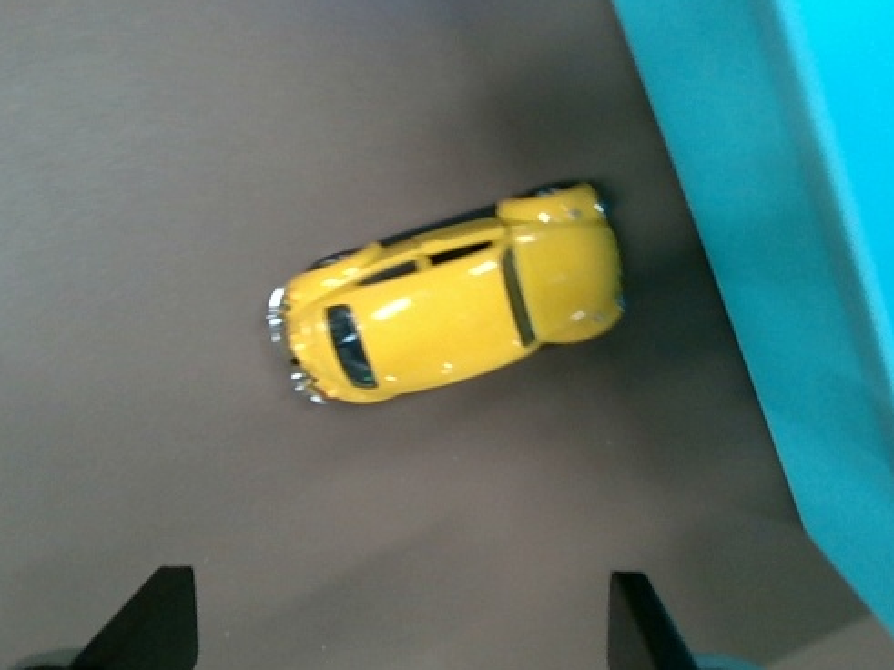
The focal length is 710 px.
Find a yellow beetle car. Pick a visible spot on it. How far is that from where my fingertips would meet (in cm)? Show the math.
Where the fingertips would meet: at (409, 587), depth: about 16.4 cm
Yellow beetle car: at (448, 315), depth: about 19.8 cm
Ahead = object depth - fingertip depth = 19.8 - 16.4 = 3.4 cm
Right of the fingertips: about 0.9 cm
Down from the fingertips: about -6.4 cm
Straight-line distance = sqrt(ahead^2 + right^2 + down^2) = sqrt(3.4^2 + 0.9^2 + (-6.4)^2) = 7.3 cm
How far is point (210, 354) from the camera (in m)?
0.225
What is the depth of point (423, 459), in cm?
24.5
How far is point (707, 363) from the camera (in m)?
0.247
